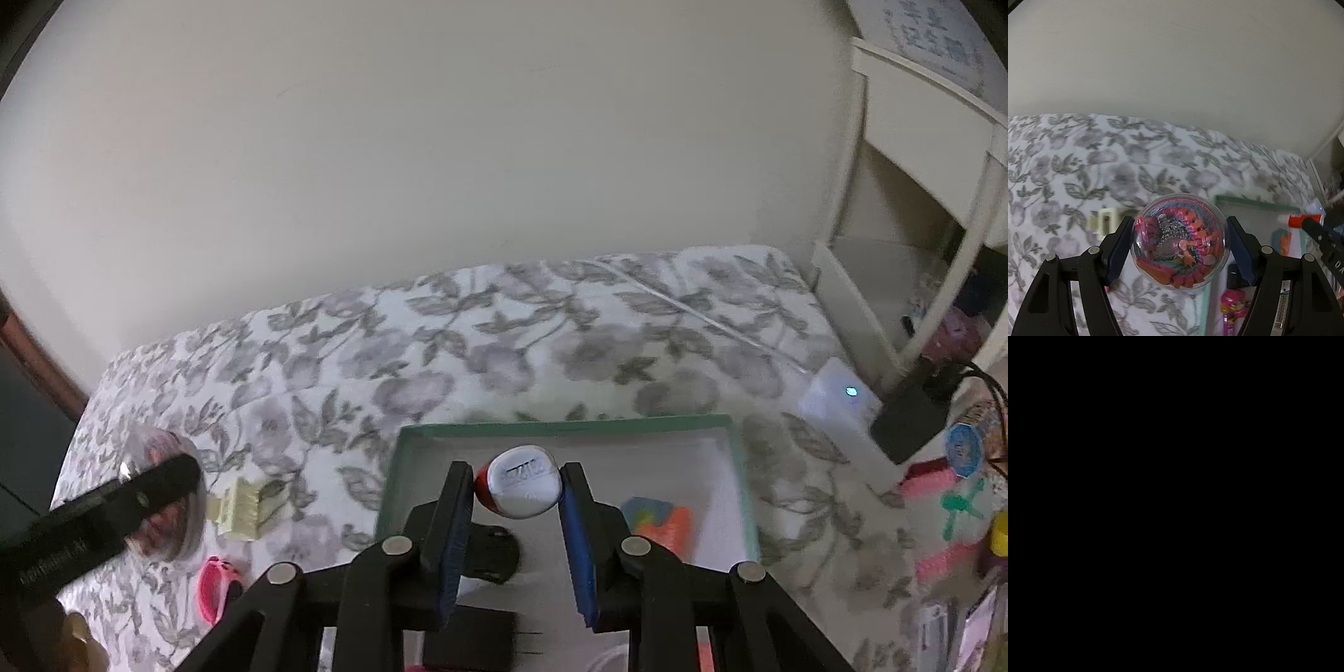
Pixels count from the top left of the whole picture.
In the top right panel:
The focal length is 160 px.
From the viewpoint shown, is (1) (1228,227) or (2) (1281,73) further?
(2) (1281,73)

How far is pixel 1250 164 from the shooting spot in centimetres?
36.7

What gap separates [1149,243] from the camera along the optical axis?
92 mm

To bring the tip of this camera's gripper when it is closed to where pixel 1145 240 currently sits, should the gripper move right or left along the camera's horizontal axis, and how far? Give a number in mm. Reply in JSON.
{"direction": "left", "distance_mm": 22}

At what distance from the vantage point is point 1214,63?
294mm

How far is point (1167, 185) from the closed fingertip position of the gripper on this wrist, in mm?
165

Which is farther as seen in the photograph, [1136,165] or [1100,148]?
[1100,148]

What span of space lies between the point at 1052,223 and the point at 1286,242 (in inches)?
17.38

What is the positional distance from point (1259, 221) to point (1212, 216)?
0.762ft

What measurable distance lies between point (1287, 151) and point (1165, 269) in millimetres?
544

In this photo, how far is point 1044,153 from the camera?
28.1 centimetres

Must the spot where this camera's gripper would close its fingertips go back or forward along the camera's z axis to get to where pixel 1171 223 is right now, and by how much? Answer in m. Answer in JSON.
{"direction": "back", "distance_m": 0.028}

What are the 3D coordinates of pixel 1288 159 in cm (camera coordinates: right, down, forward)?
(36.8, -3.5, 42.5)

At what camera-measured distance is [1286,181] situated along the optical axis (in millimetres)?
361

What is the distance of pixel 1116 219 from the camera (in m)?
0.211

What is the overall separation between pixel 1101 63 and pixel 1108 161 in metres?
0.244

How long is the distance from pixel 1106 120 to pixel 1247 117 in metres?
0.373

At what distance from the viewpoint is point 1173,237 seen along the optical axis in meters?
0.096

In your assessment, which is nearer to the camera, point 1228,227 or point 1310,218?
point 1228,227

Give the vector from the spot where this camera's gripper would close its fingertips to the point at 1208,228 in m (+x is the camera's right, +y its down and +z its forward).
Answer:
(0.020, -0.001, -0.027)

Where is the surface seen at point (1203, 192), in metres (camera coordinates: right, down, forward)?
(0.051, 0.046, 0.298)

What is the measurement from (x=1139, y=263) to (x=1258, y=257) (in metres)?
0.072

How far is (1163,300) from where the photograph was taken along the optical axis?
0.573ft

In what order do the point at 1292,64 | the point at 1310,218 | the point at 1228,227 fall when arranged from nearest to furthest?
the point at 1228,227 → the point at 1310,218 → the point at 1292,64

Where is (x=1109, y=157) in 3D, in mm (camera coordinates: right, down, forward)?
(-138, -24, 308)

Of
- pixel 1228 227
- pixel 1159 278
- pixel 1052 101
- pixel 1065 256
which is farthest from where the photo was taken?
pixel 1052 101

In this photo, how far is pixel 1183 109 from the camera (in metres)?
0.388
